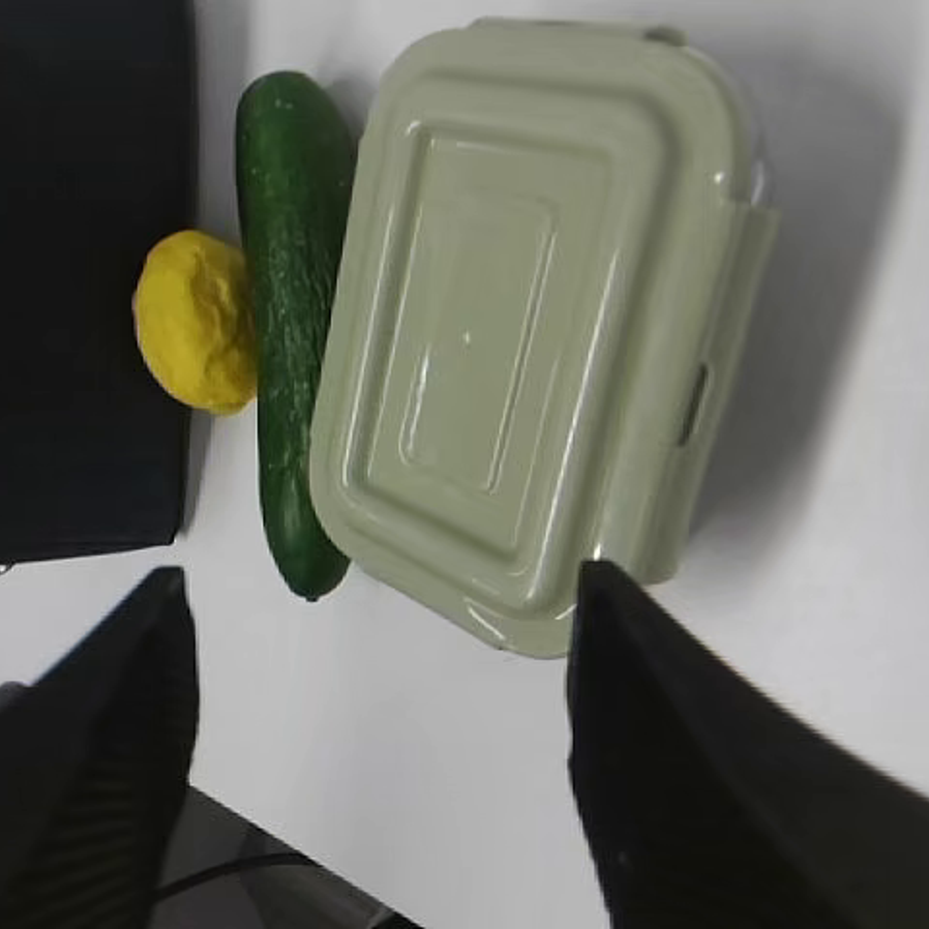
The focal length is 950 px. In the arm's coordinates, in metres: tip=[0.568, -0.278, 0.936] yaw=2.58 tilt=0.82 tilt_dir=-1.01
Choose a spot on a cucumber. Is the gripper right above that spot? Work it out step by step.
Cucumber: pixel (295, 144)
Where the gripper would land: (799, 485)
Offset right in the image ~ -0.140 m
Offset up in the image ~ 0.094 m
Image right, in the arm's axes = (cos(yaw), sin(yaw)) = (cos(2.58), sin(2.58)) = (-0.846, 0.533)
Image up, in the arm's axes = (-sin(yaw), cos(yaw)) = (-0.533, -0.846)
Move = offset right * image right + offset up * image up = -0.140 * (-0.846, 0.533) + 0.094 * (-0.533, -0.846) = (0.068, -0.154) m
Target = tip + move = (0.568, -0.278) + (0.068, -0.154) = (0.636, -0.432) m
Length of the move = sqrt(0.068**2 + (-0.154)**2) = 0.168 m
Lined up (within 0.02 m)? 0.168 >= 0.02, so no
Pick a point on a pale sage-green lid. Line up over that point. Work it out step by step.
Pale sage-green lid: pixel (558, 242)
Where the gripper would land: (799, 485)
Offset right in the image ~ -0.032 m
Offset up in the image ~ 0.056 m
Image right, in the arm's axes = (cos(yaw), sin(yaw)) = (cos(2.58), sin(2.58)) = (-0.846, 0.533)
Image up, in the arm's axes = (-sin(yaw), cos(yaw)) = (-0.533, -0.846)
Move = offset right * image right + offset up * image up = -0.032 * (-0.846, 0.533) + 0.056 * (-0.533, -0.846) = (-0.003, -0.064) m
Target = tip + move = (0.568, -0.278) + (-0.003, -0.064) = (0.565, -0.342) m
Length of the move = sqrt((-0.003)**2 + (-0.064)**2) = 0.064 m
Already lined up (within 0.02 m)? 0.064 >= 0.02, so no
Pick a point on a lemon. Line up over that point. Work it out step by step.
Lemon: pixel (192, 299)
Where the gripper would land: (799, 485)
Offset right in the image ~ -0.189 m
Offset up in the image ~ 0.047 m
Image right, in the arm's axes = (cos(yaw), sin(yaw)) = (cos(2.58), sin(2.58)) = (-0.846, 0.533)
Image up, in the arm's axes = (-sin(yaw), cos(yaw)) = (-0.533, -0.846)
Move = offset right * image right + offset up * image up = -0.189 * (-0.846, 0.533) + 0.047 * (-0.533, -0.846) = (0.135, -0.140) m
Target = tip + move = (0.568, -0.278) + (0.135, -0.140) = (0.703, -0.418) m
Length of the move = sqrt(0.135**2 + (-0.140)**2) = 0.194 m
Already lined up (within 0.02 m)? 0.194 >= 0.02, so no
